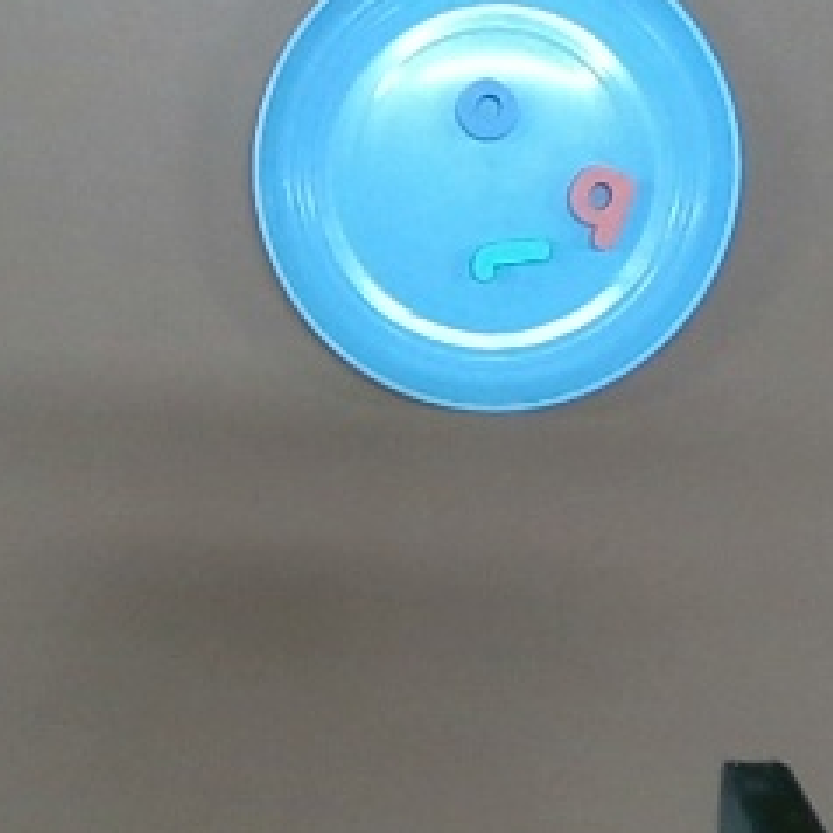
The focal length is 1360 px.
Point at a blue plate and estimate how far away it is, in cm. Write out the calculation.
Position in the image: (495, 159)
Edges: (257, 166), (740, 166)
Span in the image = 740 − 257 = 483 px
Actual span ≈ 19.6 cm
Depth = focal length × actual span ÷ span in the image = 1360 × 19.6 ÷ 483 = 55.2 cm
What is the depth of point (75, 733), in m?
0.600
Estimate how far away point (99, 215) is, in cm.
57.4
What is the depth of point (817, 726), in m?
0.609
